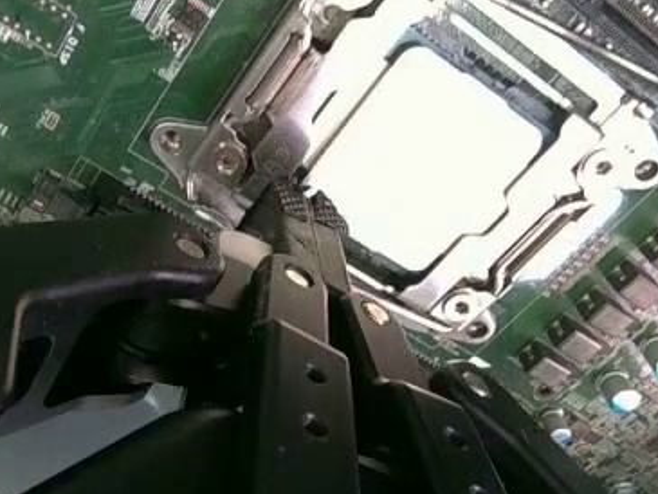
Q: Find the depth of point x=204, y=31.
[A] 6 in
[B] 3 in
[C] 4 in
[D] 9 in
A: [A]
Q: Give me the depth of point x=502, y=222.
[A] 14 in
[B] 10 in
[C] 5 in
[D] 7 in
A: [D]
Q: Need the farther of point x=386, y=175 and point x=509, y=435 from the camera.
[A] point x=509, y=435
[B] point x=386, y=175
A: [B]
